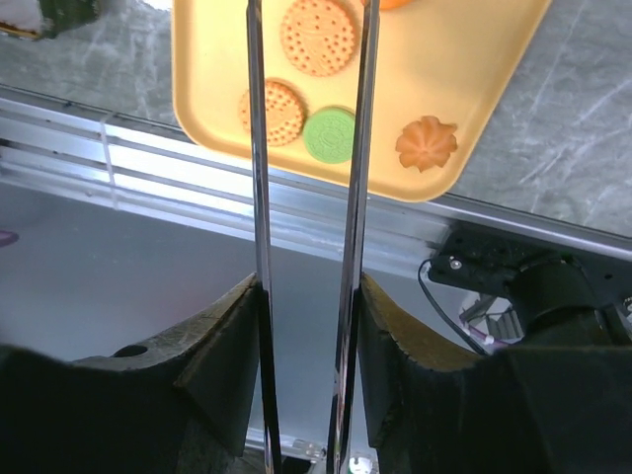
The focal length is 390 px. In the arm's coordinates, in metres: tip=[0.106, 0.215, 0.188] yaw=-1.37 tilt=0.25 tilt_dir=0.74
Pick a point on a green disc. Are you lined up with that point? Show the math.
Green disc: pixel (328, 134)
Spot straight below the gripper: (348, 118)
Gap right in the image ≈ -0.014 m
Gap up in the image ≈ -0.013 m
Image right, in the arm's axes = (cos(yaw), sin(yaw)) = (cos(-1.37), sin(-1.37)) = (0.199, -0.980)
Image up, in the arm's axes = (-sin(yaw), cos(yaw)) = (0.980, 0.199)
Move = gap right × image right + gap up × image up = -0.014 × (0.199, -0.980) + (-0.013) × (0.980, 0.199) = (-0.016, 0.011) m
Goal = tip + move = (0.106, 0.215) + (-0.016, 0.011) = (0.090, 0.226) m
Length of the move = √((-0.016)² + 0.011²) = 0.019 m
Lined up (within 0.02 m)? 0.019 < 0.02, so yes
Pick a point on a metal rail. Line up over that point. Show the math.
Metal rail: pixel (198, 148)
Spot straight below the gripper: (348, 118)
Gap right in the image ≈ -0.123 m
Gap up in the image ≈ -0.034 m
Image right, in the arm's axes = (cos(yaw), sin(yaw)) = (cos(-1.37), sin(-1.37)) = (0.199, -0.980)
Image up, in the arm's axes = (-sin(yaw), cos(yaw)) = (0.980, 0.199)
Move = gap right × image right + gap up × image up = -0.123 × (0.199, -0.980) + (-0.034) × (0.980, 0.199) = (-0.058, 0.114) m
Goal = tip + move = (0.106, 0.215) + (-0.058, 0.114) = (0.048, 0.329) m
Length of the move = √((-0.058)² + 0.114²) = 0.128 m
Lined up before moving (within 0.02 m)? 0.128 ≥ 0.02, so no
